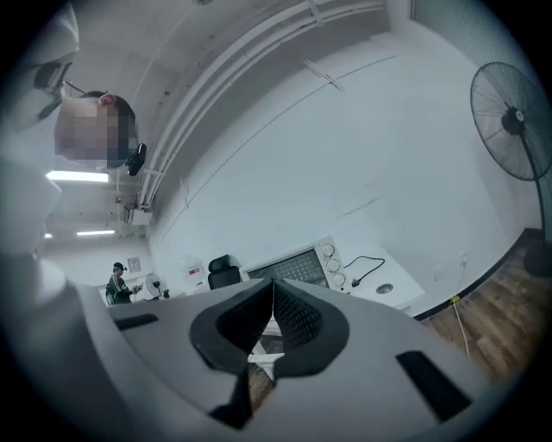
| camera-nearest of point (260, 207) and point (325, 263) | point (325, 263) |
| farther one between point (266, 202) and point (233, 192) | point (233, 192) |
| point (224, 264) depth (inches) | 54.6 |
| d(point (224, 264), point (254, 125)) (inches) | 61.9 |
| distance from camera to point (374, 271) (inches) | 20.0 |
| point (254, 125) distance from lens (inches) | 47.3 |
